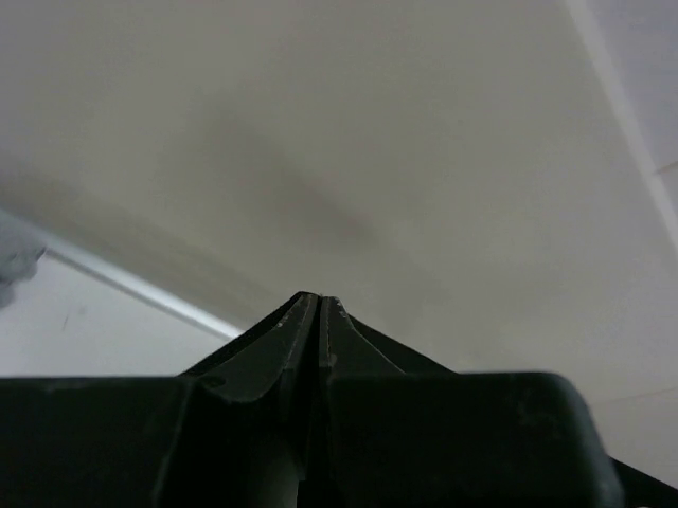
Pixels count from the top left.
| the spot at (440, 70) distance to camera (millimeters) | 317 |
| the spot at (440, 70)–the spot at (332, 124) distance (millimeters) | 96 |
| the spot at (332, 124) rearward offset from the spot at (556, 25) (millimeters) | 66 |
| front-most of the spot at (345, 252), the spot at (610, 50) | spot at (610, 50) |
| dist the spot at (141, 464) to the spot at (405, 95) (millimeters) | 345 |
